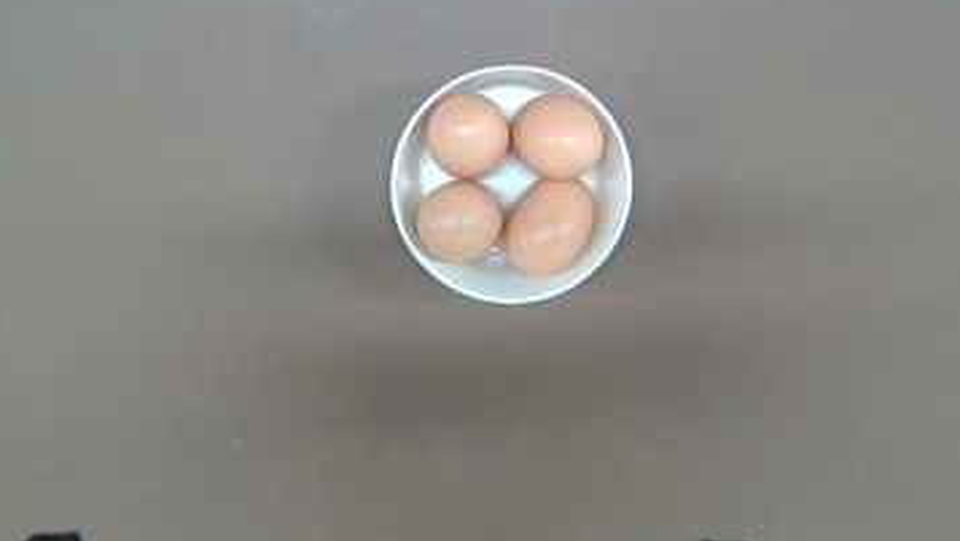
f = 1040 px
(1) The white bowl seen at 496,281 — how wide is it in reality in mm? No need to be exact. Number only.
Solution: 121
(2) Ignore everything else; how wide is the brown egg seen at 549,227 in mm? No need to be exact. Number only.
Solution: 43
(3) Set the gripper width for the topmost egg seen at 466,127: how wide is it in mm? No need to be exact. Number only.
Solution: 41
